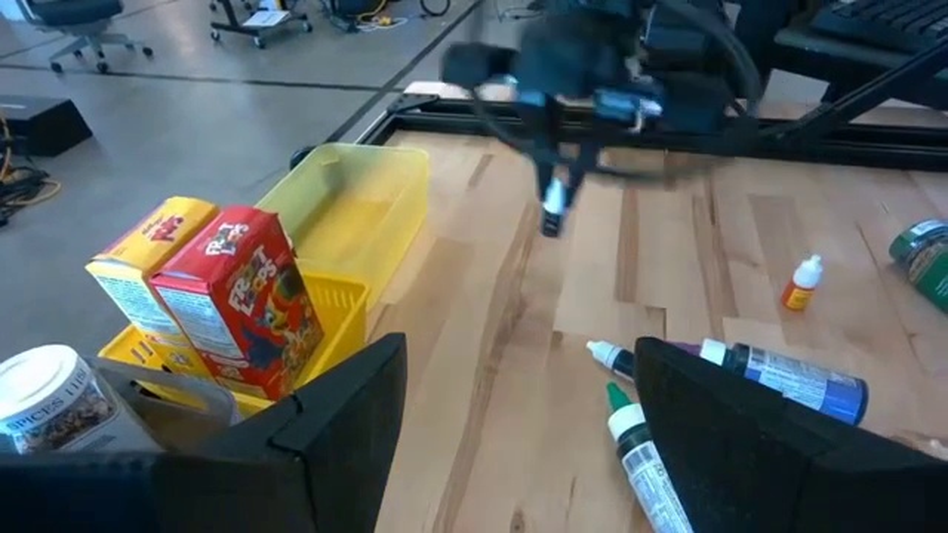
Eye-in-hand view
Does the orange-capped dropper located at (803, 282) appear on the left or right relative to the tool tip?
The orange-capped dropper located at (803, 282)? right.
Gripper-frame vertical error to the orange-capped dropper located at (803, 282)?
It's 8.0 cm down in the gripper's frame.
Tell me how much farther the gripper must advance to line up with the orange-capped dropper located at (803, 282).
The orange-capped dropper located at (803, 282): 25.1 cm.
